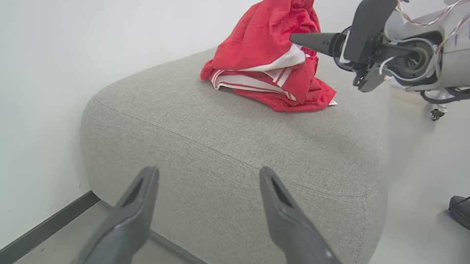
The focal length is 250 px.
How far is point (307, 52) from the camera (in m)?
0.38
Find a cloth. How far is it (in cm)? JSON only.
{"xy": [260, 65], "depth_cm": 37.4}
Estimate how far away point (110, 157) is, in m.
0.46
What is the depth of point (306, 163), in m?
0.34
